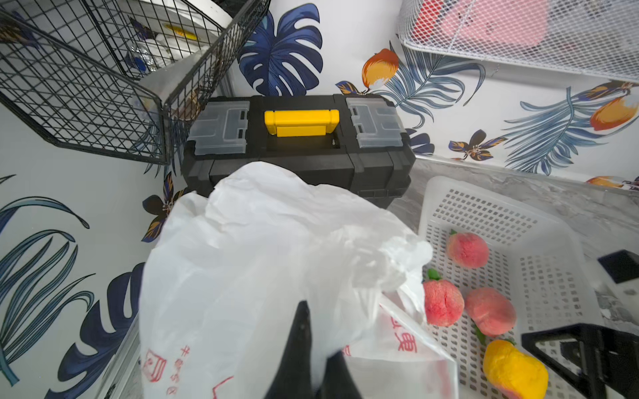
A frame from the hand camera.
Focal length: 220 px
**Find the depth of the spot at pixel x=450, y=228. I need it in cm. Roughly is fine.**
51 cm.

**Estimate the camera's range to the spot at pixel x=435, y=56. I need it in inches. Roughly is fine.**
18 in.

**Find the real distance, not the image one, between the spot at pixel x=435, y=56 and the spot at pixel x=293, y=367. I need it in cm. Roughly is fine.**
56 cm.

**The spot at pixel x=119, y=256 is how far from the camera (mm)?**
334 mm.

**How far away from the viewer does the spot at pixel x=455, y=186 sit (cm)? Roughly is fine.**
46 cm.

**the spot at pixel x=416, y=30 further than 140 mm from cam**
Yes.

